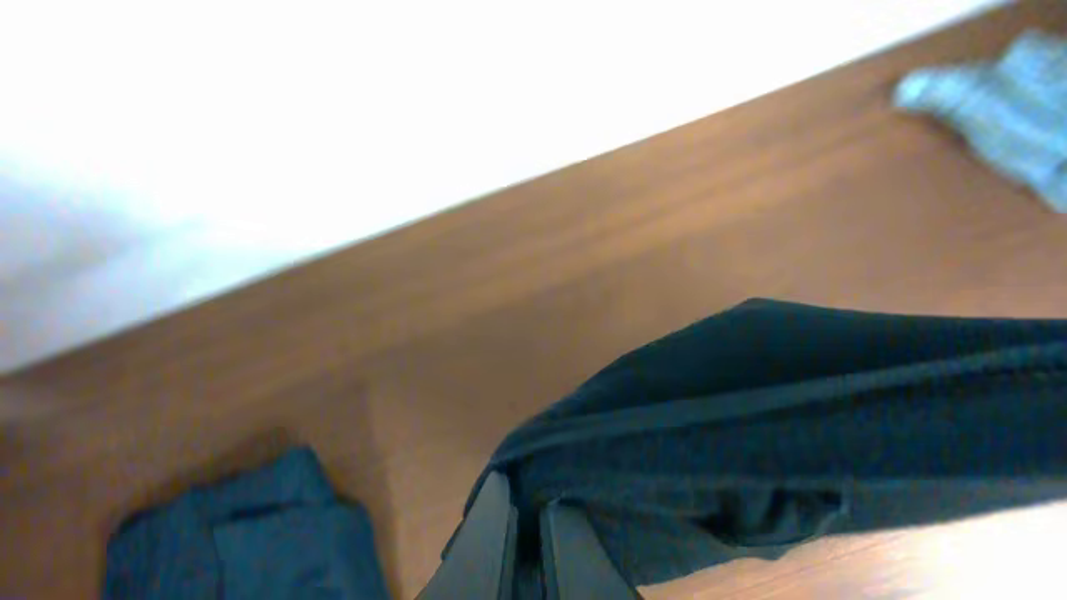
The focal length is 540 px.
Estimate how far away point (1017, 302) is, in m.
0.52
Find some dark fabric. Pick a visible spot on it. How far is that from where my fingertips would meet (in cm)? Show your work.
Where the fingertips would meet: pixel (530, 492), depth ≈ 9.5 cm
Dark fabric: pixel (257, 539), depth ≈ 47.1 cm
Ahead = object depth - fingertip depth = 47.1 - 9.5 = 37.6 cm
Right of the fingertips ≈ -24.3 cm
Down from the fingertips ≈ 17.5 cm
Straight-line distance = √(ahead² + right² + down²) = √(37.6² + (-24.3)² + 17.5²) = 48.1 cm
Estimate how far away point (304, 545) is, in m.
0.47
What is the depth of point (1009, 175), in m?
0.57
